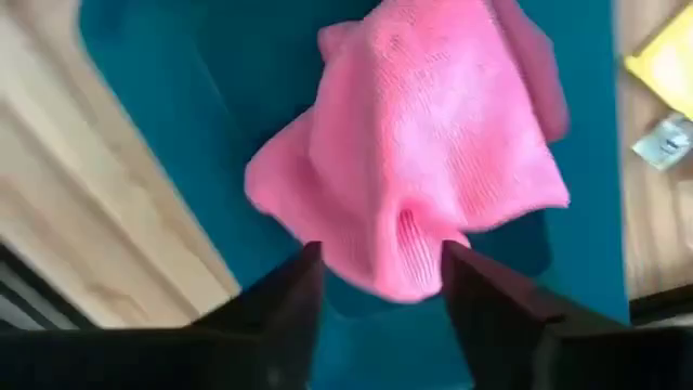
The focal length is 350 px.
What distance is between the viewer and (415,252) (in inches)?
5.84

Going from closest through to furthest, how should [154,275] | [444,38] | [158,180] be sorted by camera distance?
[444,38] → [158,180] → [154,275]

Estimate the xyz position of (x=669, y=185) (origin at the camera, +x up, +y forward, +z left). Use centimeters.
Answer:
(0.7, 21.6, -19.7)

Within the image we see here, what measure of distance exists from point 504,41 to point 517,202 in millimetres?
63

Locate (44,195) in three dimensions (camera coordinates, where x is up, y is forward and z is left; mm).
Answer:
(1, 244, 215)

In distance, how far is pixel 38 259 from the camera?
0.896 feet

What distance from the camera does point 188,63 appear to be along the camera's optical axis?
0.18 metres

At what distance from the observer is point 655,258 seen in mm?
242

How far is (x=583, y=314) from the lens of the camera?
6.3 centimetres

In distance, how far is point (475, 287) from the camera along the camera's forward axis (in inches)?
3.21

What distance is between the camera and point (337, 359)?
236mm

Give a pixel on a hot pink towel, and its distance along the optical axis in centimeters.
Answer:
[421, 141], 13.3 centimeters

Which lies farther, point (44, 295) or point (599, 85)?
point (44, 295)

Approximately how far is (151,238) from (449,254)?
23.7cm

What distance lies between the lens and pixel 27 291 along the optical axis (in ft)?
0.96

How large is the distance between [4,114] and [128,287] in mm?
145

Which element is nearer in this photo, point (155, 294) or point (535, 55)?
point (535, 55)

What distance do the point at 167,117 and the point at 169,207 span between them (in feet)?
0.34
